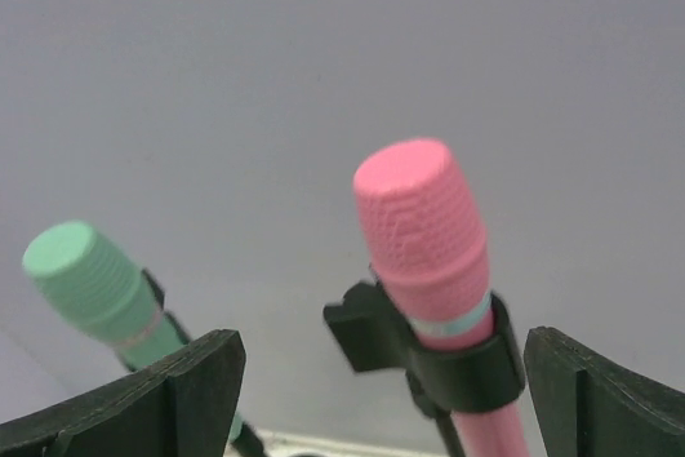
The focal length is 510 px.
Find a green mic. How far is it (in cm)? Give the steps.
Pixel: (92, 284)
Endpoints: (73, 327), (136, 264)
Span in the image = √((136 - 73)² + (327 - 264)²) = 89 px
Real span ≈ 4.4 cm
Distance = focal length × real span / span in the image = 510 × 4.4 / 89 = 25.2 cm
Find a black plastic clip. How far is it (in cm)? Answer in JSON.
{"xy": [479, 378], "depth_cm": 21.0}
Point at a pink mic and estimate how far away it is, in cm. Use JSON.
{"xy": [423, 230], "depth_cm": 16.9}
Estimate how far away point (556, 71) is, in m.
0.254
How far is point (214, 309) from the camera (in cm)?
49.3
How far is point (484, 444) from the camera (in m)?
0.252
